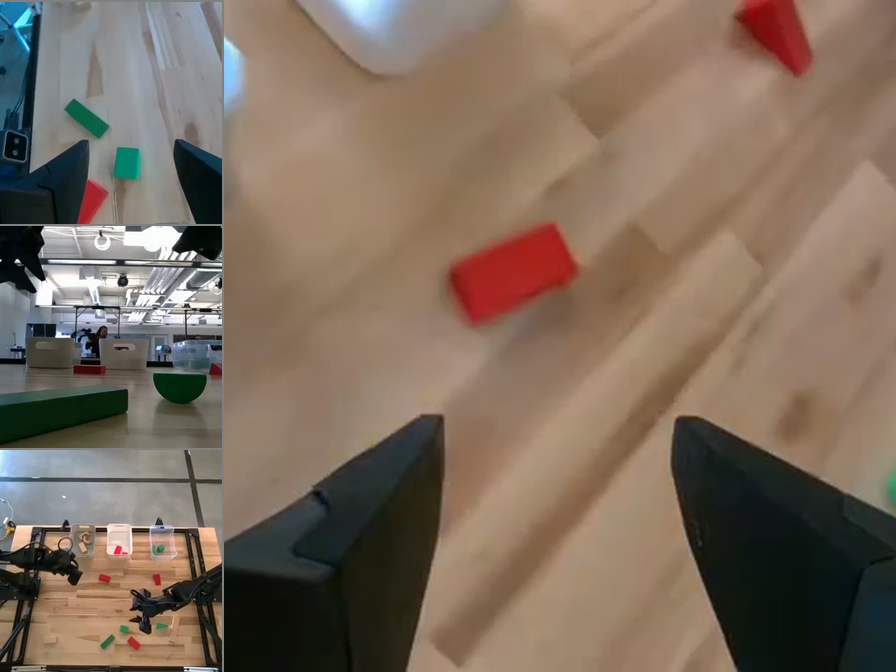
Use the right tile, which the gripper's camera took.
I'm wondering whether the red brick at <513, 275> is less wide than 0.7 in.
no
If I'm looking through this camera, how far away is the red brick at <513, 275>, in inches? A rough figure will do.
12
